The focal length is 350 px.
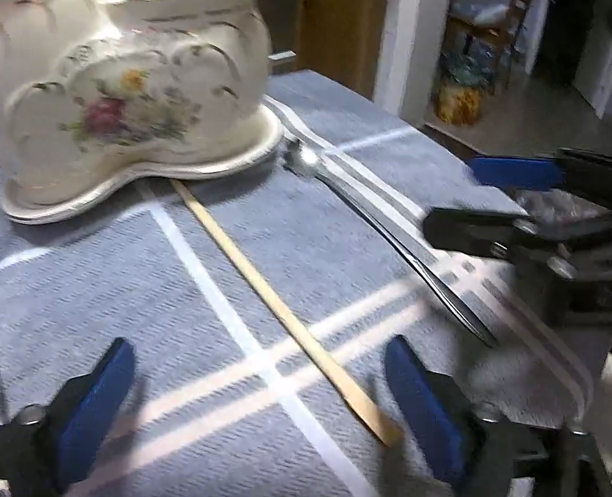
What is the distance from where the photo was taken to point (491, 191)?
0.23 m

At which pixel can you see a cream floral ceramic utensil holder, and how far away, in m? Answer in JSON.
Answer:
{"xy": [106, 81], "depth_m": 0.128}

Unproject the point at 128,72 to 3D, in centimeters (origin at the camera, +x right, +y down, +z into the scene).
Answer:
(-7.8, -8.1, 13.0)

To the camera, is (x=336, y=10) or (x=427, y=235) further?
(x=336, y=10)

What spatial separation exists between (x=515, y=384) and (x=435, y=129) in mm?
1415

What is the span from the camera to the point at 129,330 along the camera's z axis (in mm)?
138

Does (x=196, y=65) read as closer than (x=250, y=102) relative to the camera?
Yes

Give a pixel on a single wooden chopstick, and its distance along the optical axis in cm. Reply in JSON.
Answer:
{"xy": [283, 315], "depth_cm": 15.2}

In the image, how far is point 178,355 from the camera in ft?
0.44

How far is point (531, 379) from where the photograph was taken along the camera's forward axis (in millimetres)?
138

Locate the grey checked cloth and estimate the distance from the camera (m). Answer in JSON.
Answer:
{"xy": [146, 332], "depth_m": 0.138}

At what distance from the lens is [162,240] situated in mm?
174

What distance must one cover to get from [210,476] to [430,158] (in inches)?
9.63

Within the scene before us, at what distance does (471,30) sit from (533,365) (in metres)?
2.24

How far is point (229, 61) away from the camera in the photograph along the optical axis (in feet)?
0.47

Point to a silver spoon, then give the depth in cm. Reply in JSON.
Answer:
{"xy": [380, 229], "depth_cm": 19.4}

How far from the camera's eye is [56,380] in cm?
11.5

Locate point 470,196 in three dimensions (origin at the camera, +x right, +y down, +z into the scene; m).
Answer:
(0.115, -0.036, 0.225)

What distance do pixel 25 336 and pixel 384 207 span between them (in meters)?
0.21

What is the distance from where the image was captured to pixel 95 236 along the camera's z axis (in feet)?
0.56

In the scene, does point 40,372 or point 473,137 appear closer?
point 40,372
